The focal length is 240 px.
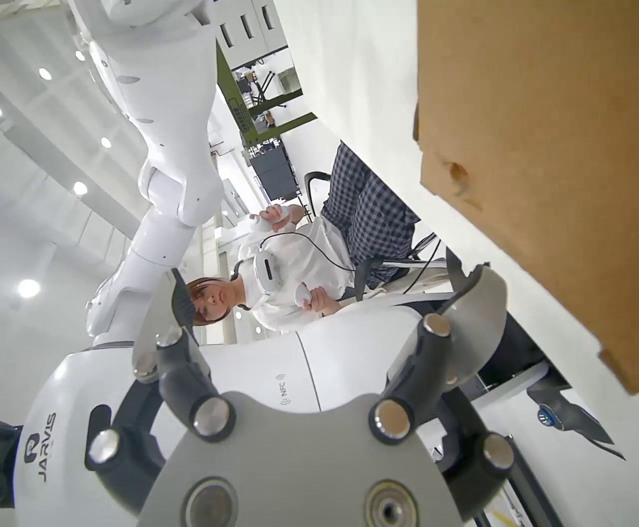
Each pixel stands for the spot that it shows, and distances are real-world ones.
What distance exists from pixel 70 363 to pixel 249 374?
0.856 feet

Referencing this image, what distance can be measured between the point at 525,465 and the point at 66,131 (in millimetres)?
7169

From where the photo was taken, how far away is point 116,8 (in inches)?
5.47

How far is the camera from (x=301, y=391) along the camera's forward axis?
0.303 m

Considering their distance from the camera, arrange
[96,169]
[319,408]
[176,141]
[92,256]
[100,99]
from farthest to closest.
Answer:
1. [100,99]
2. [96,169]
3. [92,256]
4. [319,408]
5. [176,141]

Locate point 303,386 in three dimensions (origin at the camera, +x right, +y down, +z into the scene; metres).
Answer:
(-0.012, 0.176, 0.307)

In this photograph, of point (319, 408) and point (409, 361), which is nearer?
point (409, 361)

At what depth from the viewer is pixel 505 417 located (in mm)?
1456

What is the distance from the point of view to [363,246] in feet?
2.384

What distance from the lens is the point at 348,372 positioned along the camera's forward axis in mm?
314

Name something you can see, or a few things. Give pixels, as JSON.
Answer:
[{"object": "carton", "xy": [523, 148]}]

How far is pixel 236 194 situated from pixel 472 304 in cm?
622.4

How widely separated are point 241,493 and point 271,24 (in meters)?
1.660

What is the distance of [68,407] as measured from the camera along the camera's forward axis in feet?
0.828

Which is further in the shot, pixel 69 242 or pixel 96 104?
pixel 96 104

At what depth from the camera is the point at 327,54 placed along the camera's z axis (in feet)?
0.916

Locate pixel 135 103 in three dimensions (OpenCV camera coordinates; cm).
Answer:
(-15.1, -12.7, 19.2)

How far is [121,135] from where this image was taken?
503.4cm
